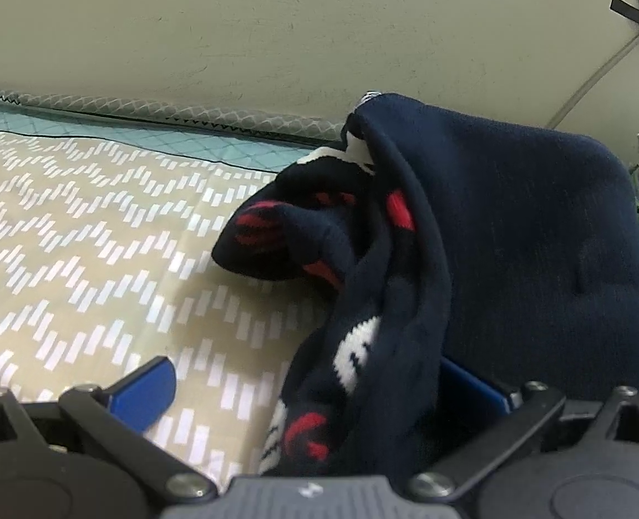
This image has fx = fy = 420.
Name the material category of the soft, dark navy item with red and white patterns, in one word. Fabric
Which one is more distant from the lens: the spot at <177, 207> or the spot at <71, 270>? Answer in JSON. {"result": "spot at <177, 207>"}
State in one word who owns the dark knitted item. Unknown
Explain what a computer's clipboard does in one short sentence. It temporarily holds copied or cut data so it can be pasted elsewhere.
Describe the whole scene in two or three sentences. A gripper with blue pads reaches toward a crumpled navy knitted item with red and white designs. It lies on a beige surface patterned with short white dashes, with a pale wall behind.
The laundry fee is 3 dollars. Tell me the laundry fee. The laundry fee is 3 dollars.
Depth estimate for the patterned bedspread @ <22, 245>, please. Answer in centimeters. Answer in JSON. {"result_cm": 18.8}
